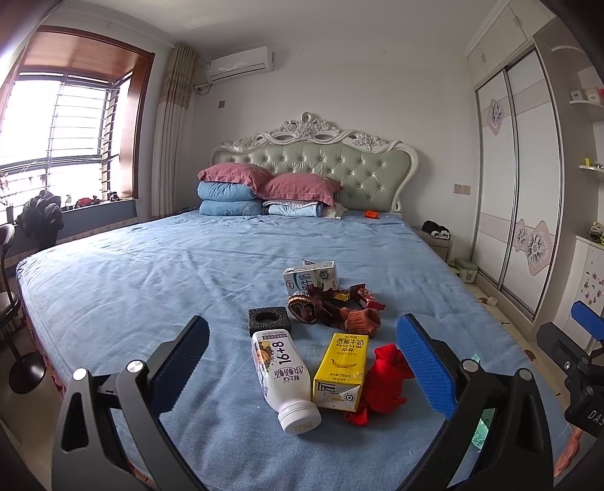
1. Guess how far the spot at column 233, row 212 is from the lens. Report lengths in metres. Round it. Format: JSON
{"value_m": 1.82}
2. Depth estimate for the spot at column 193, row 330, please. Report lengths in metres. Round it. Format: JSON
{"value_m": 0.09}
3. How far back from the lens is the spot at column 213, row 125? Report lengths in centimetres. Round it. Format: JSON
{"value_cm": 229}
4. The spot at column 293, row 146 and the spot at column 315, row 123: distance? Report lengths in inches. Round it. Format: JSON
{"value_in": 13}
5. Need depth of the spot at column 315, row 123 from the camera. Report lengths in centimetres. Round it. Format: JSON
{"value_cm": 203}
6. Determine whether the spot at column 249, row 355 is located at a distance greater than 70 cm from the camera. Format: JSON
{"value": false}
